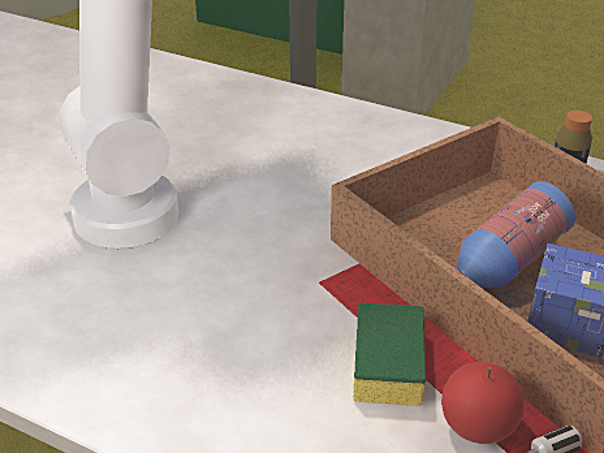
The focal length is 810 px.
Give me the range from the camera to the bottle at (x=516, y=236). Give it in m.
=> 0.825 metres
Which sits further from the lens, the box at (x=598, y=305) or the spot at pixel (x=518, y=190)?
=> the spot at pixel (x=518, y=190)
In the actual world, the sponge at (x=389, y=354) is how far from the screwdriver at (x=540, y=445) in m?
=> 0.151 metres
depth from camera for the screwdriver at (x=540, y=445)
Give it in m.
=> 0.672 metres
Has the sponge at (x=389, y=354) got more than 0.4 metres of space between it and the camera? (Y/N)
=> Y
Report the depth value at the spot at pixel (x=236, y=408). Give it in m.
=> 0.734 metres
